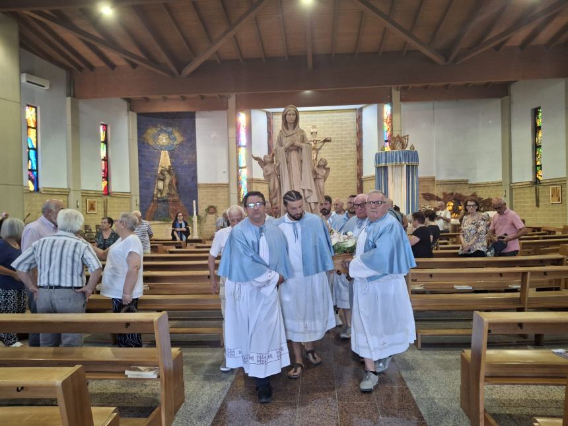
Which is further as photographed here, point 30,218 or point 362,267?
point 30,218

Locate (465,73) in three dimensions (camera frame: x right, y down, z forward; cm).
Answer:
(528, -406, 1219)

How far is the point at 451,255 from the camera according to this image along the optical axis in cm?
738

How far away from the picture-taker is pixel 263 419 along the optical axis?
294 centimetres

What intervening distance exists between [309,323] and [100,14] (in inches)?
377

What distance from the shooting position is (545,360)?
8.93 feet

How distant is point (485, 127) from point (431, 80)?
6434 millimetres

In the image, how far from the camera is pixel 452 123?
1780 cm

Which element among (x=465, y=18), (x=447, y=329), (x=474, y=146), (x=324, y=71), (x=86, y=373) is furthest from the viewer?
(x=474, y=146)

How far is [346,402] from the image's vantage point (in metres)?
3.17

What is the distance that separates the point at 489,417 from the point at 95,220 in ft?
46.9

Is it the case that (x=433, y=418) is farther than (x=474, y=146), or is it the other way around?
(x=474, y=146)

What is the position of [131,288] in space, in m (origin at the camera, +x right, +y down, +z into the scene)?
(-1.39, 0.69, 3.82)

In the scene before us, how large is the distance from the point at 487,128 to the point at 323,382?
16.7m

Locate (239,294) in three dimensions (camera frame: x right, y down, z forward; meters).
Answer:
(-0.35, 0.65, 3.33)

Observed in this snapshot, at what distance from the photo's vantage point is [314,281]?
3.85 meters

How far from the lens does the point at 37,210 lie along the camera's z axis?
11.9m

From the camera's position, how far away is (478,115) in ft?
57.6

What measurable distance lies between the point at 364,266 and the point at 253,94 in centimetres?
1376

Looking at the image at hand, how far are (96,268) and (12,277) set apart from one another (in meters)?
1.49

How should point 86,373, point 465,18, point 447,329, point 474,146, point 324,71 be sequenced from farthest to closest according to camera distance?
point 474,146
point 324,71
point 465,18
point 447,329
point 86,373

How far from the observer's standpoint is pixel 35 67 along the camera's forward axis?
11883mm
